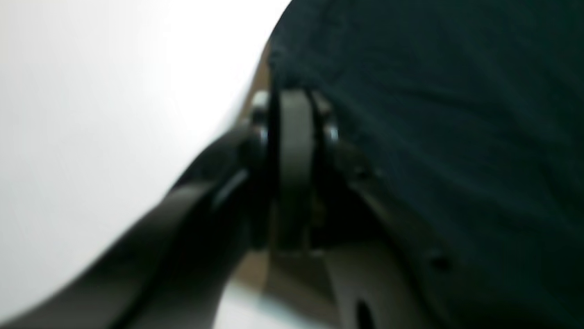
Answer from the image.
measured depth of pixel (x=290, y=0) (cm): 22.0
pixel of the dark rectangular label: not in the image
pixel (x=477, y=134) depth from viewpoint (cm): 25.3
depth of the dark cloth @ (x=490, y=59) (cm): 26.8
